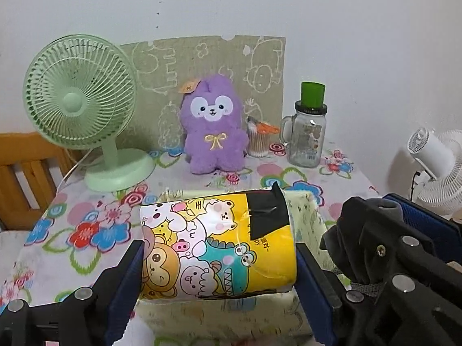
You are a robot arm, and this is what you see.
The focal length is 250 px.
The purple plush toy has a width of 12.2 cm.
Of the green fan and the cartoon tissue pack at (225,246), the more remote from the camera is the green fan.
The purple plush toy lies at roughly 51.1 cm from the camera.
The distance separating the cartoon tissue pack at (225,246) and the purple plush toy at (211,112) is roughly 44.2 cm.
